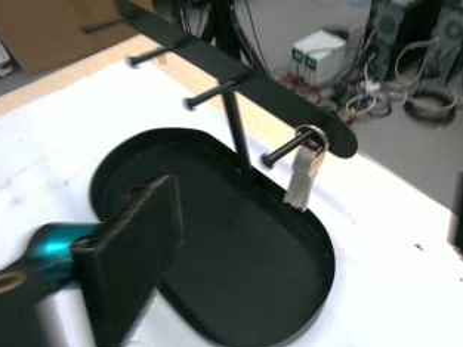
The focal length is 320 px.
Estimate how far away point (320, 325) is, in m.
0.283
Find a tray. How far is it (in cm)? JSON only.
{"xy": [244, 287], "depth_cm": 30.5}
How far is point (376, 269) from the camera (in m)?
0.313
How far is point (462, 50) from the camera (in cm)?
141.1
